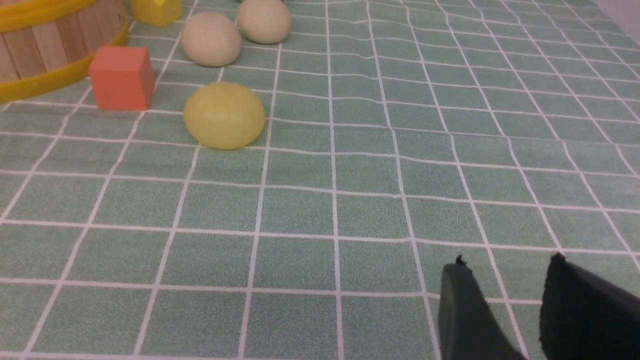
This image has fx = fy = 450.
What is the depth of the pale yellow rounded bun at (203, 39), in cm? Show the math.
True size ≈ 5.2 cm
Edges: (180, 39), (241, 39)
Size in the image = 241 − 180 = 61 px
Depth = focal length × true size ÷ size in the image = 450 × 5.2 ÷ 61 = 38.4 cm
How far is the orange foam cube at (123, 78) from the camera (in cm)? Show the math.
True size ≈ 4.8 cm
Edges: (89, 77), (154, 79)
Size in the image = √((154 − 89)² + (79 − 77)²) = 65 px
Depth = focal length × true size ÷ size in the image = 450 × 4.8 ÷ 65 = 33.2 cm
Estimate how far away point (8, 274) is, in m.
0.24
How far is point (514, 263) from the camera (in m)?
0.27
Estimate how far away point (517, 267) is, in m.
0.27
